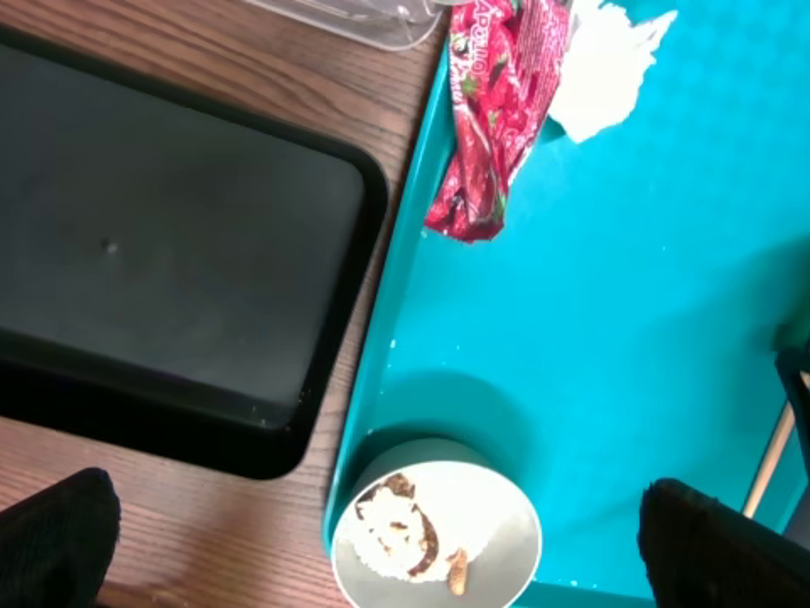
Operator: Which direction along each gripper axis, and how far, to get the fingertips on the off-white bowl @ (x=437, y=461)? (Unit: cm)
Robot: 3.2 to the right, then 14.2 down, then 16.7 forward
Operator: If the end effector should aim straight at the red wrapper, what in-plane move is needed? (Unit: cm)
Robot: 5.9 to the right, then 7.4 up
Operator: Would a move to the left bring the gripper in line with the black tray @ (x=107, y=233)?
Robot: Yes.
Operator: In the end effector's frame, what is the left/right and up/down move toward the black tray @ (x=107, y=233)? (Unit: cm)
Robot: 14.8 to the left, then 2.3 down
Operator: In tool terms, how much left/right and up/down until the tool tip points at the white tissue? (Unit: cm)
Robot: 10.7 to the right, then 7.0 up
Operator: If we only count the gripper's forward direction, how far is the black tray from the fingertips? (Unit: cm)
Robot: 21.1
